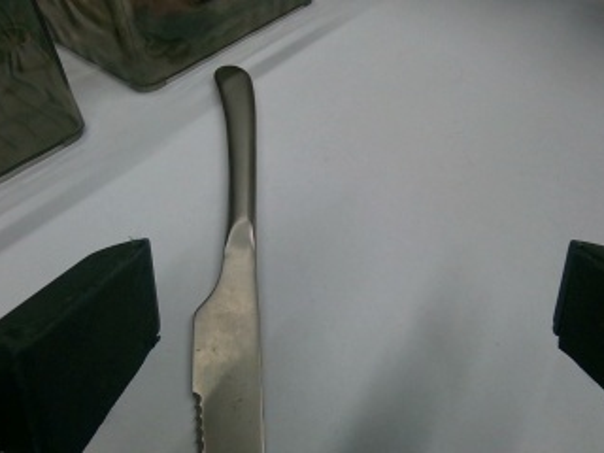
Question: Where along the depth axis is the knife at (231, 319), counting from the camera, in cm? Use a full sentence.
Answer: Seen from the camera, the knife at (231, 319) lies at a depth of 13.7 cm.

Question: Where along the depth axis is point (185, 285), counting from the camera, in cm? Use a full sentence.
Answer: Seen from the camera, point (185, 285) lies at a depth of 14.5 cm.

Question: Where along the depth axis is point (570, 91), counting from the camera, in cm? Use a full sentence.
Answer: Seen from the camera, point (570, 91) lies at a depth of 23.7 cm.

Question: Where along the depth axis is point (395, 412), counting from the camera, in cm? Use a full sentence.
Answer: Seen from the camera, point (395, 412) lies at a depth of 12.3 cm.

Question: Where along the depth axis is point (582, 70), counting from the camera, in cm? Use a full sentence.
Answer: Seen from the camera, point (582, 70) lies at a depth of 25.2 cm.

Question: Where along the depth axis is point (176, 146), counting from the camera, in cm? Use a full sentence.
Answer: Seen from the camera, point (176, 146) lies at a depth of 18.7 cm.

